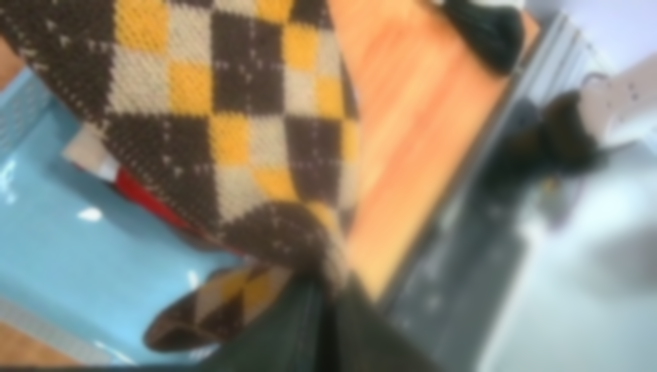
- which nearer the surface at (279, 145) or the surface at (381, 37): The surface at (279, 145)
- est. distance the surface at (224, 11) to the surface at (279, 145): 30 mm
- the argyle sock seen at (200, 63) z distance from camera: 108 mm
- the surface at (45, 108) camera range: 414 mm
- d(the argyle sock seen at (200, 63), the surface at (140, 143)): 20 mm
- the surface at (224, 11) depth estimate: 109 mm
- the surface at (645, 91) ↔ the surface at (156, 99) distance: 496 mm
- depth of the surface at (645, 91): 482 mm
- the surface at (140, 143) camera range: 102 mm
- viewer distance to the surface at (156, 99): 103 mm
